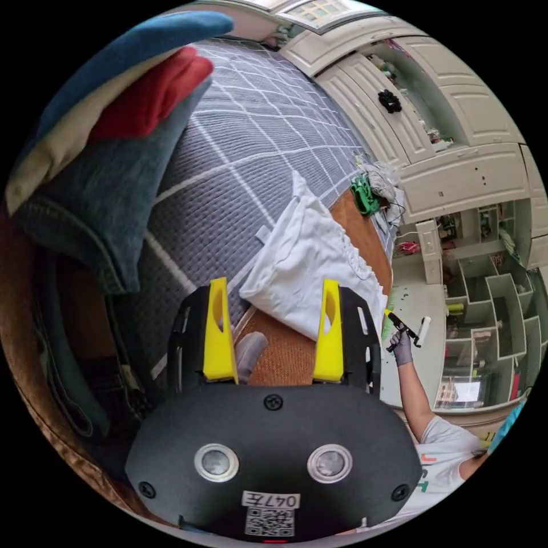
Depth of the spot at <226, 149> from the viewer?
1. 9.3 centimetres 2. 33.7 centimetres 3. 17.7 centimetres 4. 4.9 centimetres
2
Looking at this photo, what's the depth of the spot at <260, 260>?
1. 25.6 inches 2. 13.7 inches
2
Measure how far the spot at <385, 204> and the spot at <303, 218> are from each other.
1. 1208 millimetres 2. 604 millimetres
1
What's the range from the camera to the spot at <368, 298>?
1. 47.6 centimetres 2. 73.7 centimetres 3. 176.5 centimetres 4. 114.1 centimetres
2
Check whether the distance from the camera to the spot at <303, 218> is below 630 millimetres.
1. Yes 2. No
1
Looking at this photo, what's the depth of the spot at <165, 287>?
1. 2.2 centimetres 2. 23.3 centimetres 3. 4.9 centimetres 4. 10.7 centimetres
2
